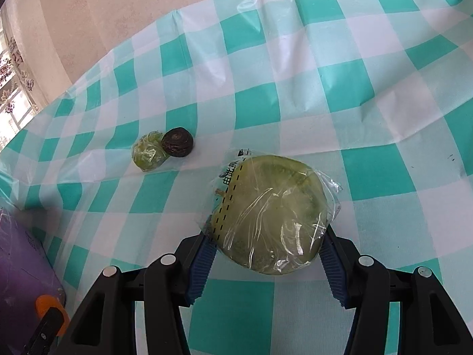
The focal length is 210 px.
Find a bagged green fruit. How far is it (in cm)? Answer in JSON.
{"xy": [274, 207], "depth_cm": 9.7}
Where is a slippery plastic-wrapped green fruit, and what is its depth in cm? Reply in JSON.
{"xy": [148, 155], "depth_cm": 22.7}
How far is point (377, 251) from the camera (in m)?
0.116
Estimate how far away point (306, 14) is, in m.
0.202
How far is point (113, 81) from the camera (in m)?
0.285
